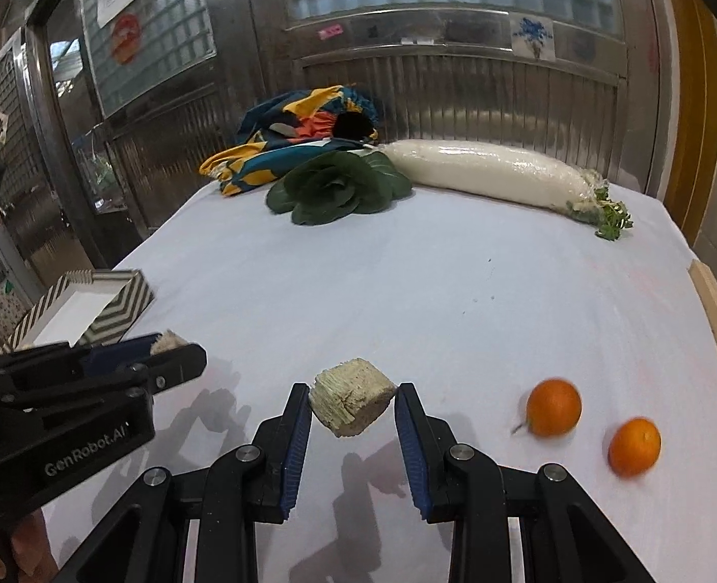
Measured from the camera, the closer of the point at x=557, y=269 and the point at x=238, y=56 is the point at x=557, y=269.
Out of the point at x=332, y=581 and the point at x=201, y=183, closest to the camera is the point at x=332, y=581.
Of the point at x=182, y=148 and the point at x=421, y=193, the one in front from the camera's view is the point at x=421, y=193.
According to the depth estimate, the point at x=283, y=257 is 30.6 centimetres from the camera.
